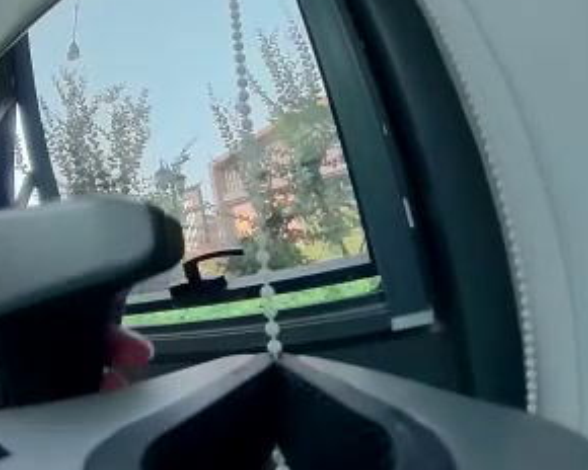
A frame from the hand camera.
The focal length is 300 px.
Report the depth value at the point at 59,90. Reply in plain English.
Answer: The point at 59,90 appears at a camera distance of 52.4 centimetres.
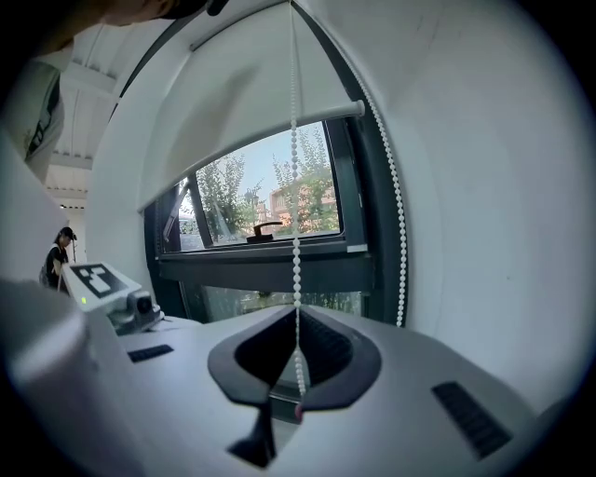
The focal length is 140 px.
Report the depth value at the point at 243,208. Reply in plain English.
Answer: The point at 243,208 appears at a camera distance of 54.8 centimetres.
